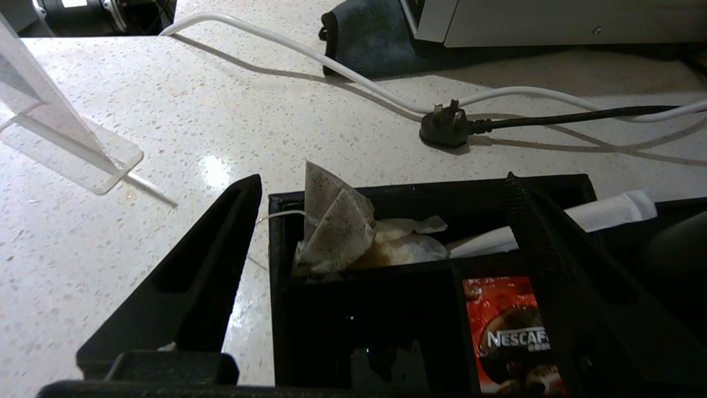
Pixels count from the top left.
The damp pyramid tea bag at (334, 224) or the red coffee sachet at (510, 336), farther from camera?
red coffee sachet

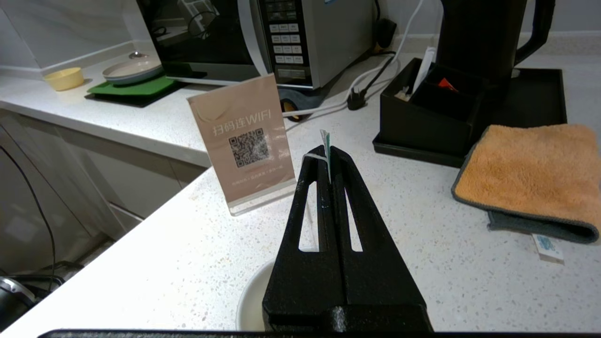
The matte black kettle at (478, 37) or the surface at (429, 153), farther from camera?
matte black kettle at (478, 37)

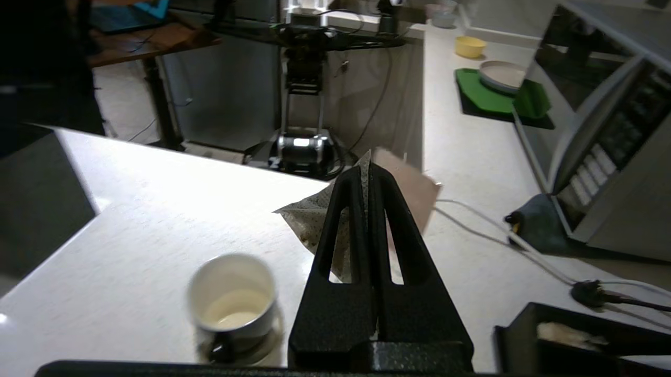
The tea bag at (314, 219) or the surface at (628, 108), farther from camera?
surface at (628, 108)

